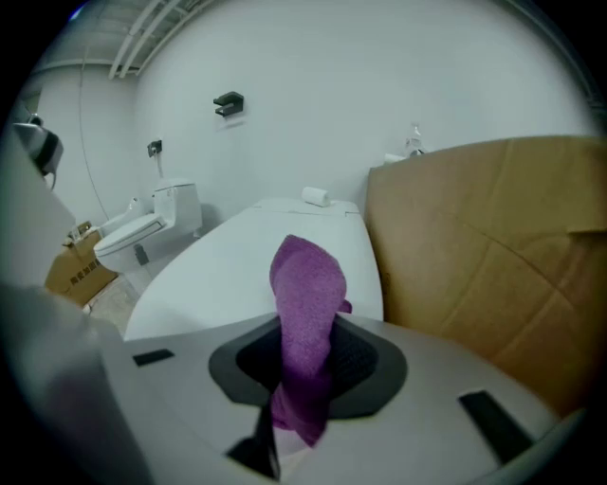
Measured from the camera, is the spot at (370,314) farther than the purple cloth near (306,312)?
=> yes
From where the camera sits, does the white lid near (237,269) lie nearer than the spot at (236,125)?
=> yes
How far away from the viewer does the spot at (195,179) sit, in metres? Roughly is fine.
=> Estimated at 0.93 metres.
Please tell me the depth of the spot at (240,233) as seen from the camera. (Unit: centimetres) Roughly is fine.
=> Approximately 32 centimetres.
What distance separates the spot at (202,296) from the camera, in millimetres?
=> Around 163 millimetres.
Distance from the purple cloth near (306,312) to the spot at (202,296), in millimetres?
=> 164 millimetres or so.
